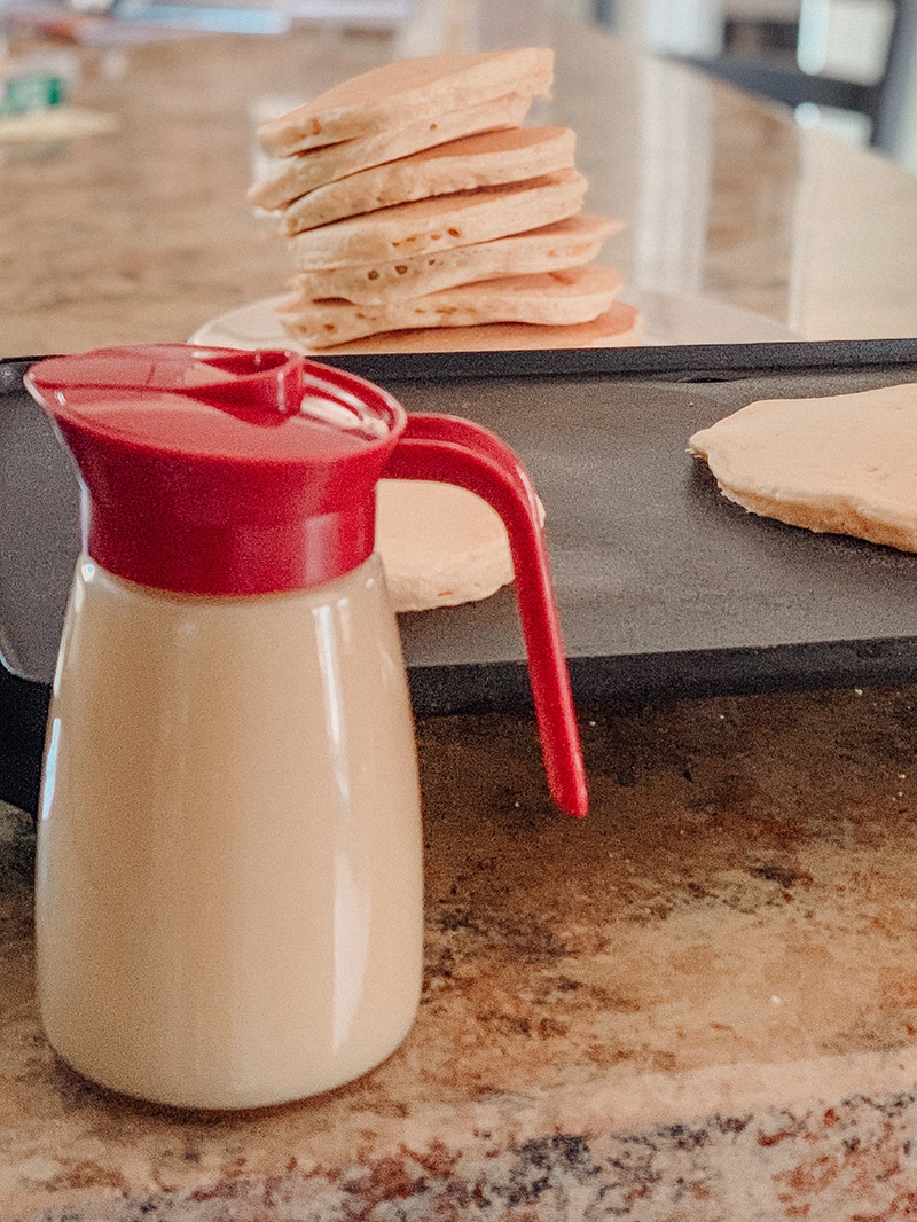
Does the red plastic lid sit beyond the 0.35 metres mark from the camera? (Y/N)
Y
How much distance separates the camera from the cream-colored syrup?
0.513 metres
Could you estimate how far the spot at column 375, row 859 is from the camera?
0.536 metres
